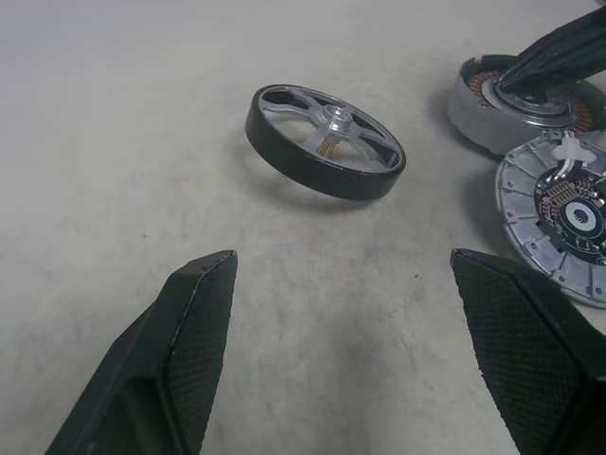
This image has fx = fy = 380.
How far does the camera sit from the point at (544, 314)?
The camera is 64 millimetres from the point at (544, 314).

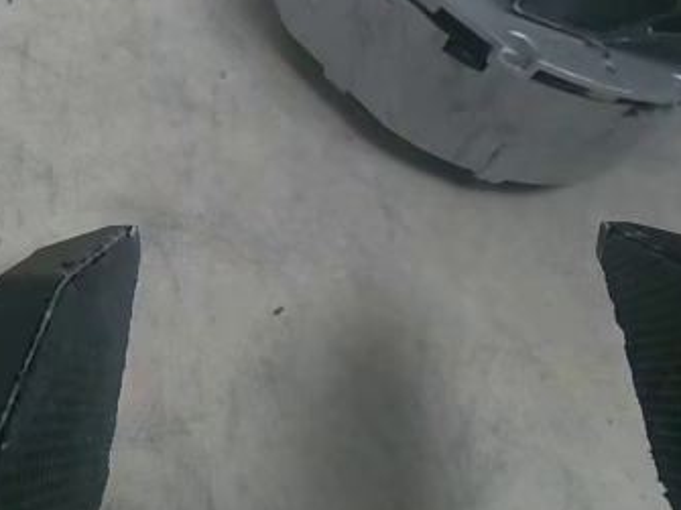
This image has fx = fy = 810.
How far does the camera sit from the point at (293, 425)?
The camera is 95 millimetres from the point at (293, 425).

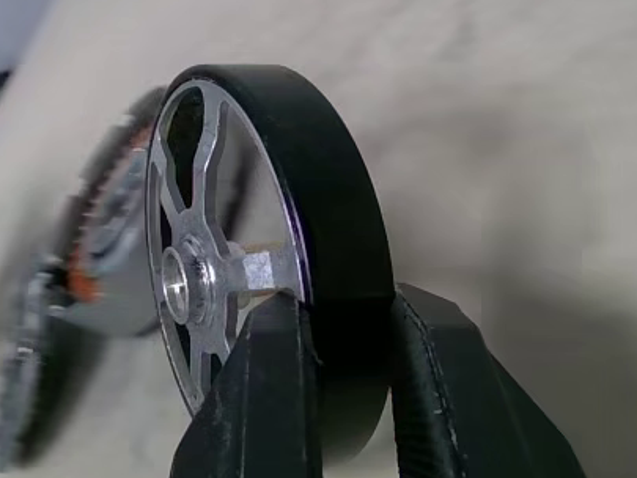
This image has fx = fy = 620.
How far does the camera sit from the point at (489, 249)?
The camera is 135 millimetres from the point at (489, 249).

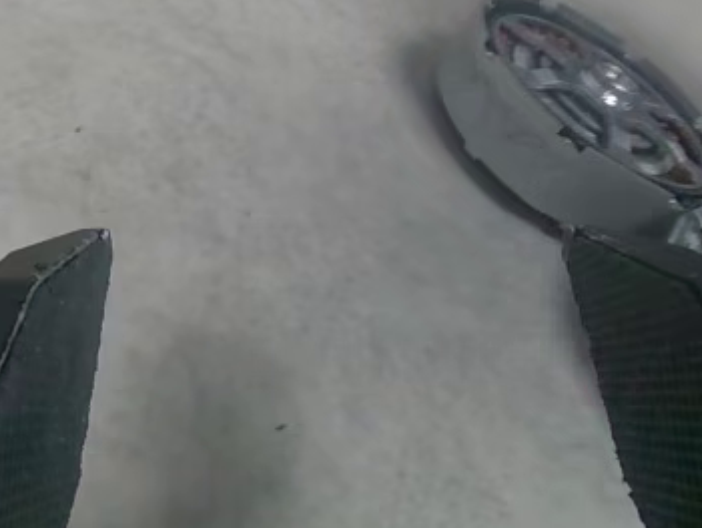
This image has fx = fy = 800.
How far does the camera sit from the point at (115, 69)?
The camera is 148 millimetres from the point at (115, 69).

